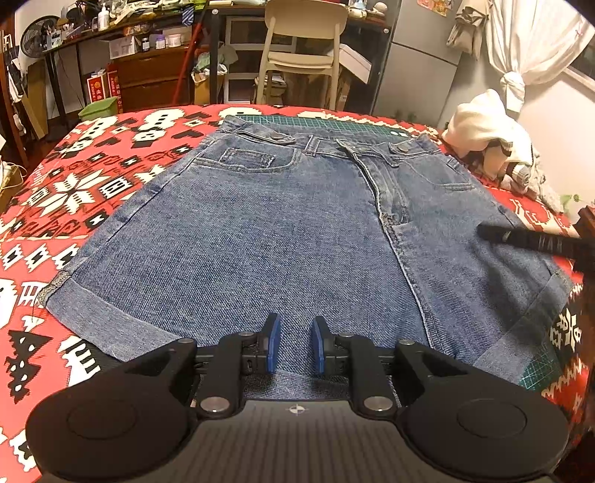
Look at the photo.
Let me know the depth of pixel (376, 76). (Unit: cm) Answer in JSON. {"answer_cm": 133.2}
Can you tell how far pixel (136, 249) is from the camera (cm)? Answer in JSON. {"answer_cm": 19.2}
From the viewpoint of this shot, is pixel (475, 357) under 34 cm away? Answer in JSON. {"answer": true}
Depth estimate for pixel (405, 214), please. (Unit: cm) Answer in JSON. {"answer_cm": 25.1}
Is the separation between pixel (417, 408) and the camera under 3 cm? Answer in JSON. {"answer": false}
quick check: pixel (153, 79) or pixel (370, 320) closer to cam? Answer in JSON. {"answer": "pixel (370, 320)"}
